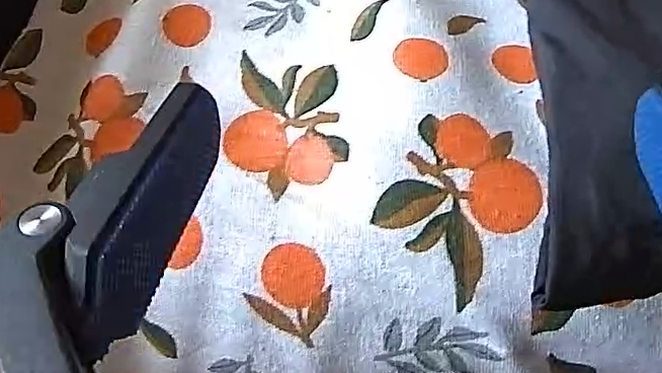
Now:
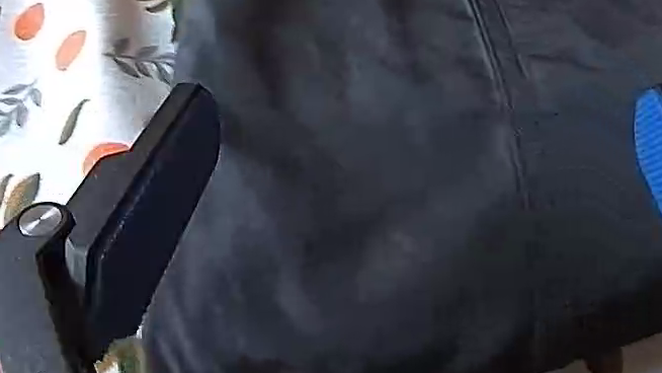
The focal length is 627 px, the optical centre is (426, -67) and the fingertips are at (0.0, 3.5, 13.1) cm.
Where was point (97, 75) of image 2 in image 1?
out of view
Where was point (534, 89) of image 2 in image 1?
out of view
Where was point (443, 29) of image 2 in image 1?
out of view
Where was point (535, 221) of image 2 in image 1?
out of view
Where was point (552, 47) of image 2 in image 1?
out of view
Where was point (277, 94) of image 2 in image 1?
[626, 6]
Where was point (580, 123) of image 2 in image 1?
out of view
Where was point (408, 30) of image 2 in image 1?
out of view
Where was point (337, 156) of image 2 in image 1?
out of view
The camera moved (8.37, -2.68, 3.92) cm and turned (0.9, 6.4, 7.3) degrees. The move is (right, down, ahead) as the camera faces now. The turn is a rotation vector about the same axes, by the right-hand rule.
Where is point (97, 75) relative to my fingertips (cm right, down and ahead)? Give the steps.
Same point in image 1: out of view, so can't triangulate
Estimated depth ≈ 20.6 cm
Right of the camera ≈ -12.3 cm
Down from the camera ≈ 5.3 cm
Offset = (right, down, depth) - fingertips = (-12.3, 5.3, 20.6) - (0.0, 3.5, 13.1) = (-12.3, 1.8, 7.5) cm
If I closed now, would that point be between the fingertips? no
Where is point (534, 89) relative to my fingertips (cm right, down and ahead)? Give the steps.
Same point in image 1: out of view, so can't triangulate
Estimated depth ≈ 17.1 cm
Right of the camera ≈ 3.0 cm
Down from the camera ≈ 4.4 cm
Offset = (right, down, depth) - fingertips = (3.0, 4.4, 17.1) - (0.0, 3.5, 13.1) = (3.0, 0.9, 4.0) cm
If I closed now, would that point be between the fingertips? no
